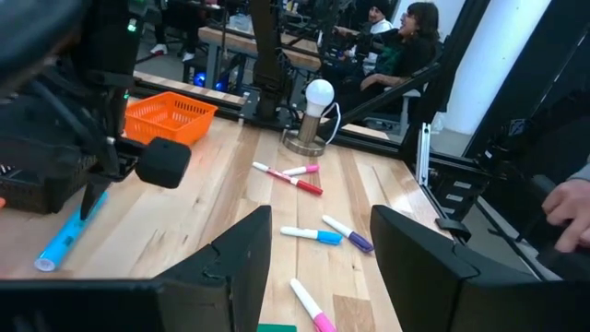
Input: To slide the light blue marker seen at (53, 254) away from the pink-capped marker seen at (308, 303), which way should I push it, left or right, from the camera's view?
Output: left
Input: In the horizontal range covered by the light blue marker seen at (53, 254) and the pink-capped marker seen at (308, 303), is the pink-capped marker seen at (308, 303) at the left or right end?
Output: right
